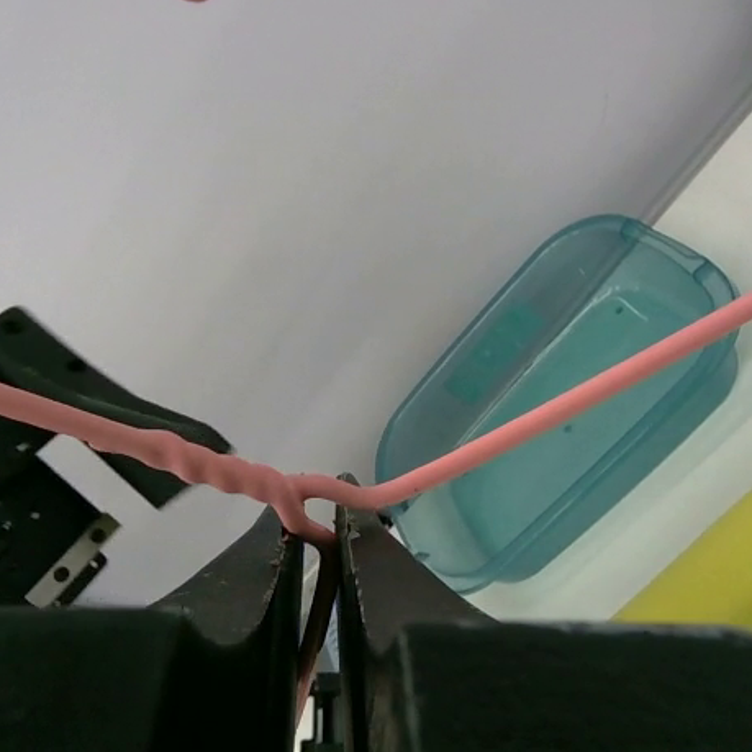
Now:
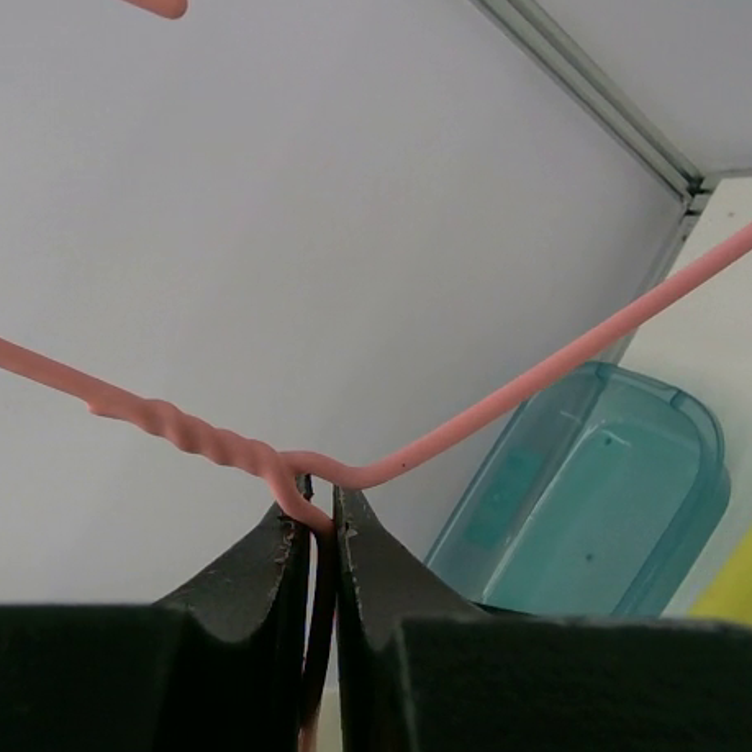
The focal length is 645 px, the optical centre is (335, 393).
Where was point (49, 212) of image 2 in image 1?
out of view
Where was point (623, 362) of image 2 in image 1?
[659, 224]
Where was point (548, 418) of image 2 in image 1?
[559, 275]
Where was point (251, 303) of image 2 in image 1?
[241, 93]
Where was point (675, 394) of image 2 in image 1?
[701, 265]
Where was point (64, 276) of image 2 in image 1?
[22, 27]
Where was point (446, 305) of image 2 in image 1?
[469, 128]
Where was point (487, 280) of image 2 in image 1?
[523, 105]
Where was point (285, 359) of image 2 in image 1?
[275, 166]
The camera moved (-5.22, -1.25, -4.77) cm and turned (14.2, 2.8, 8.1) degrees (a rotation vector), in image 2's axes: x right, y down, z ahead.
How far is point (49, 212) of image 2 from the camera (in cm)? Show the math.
Same point in image 1: out of view, so can't triangulate
Depth ≈ 56.3 cm
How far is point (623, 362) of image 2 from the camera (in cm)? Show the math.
Same point in image 1: (659, 224)
Lens distortion: small
With the camera's turn undone = (659, 224) rotated by (-14.2, -2.8, -8.1) degrees = (594, 350)
Parallax in x = 594 - 623 = -29 px
Pixels from centre = 594 - 335 = 259 px
Depth = (focal length × move right - pixels from centre × move ahead) / parallax = (645 × (-5.22) - 259 × (-4.77)) / (-29) = (-3366.9 - (-1235.43)) / (-29) = -2131.47 / (-29) = 73.5 cm
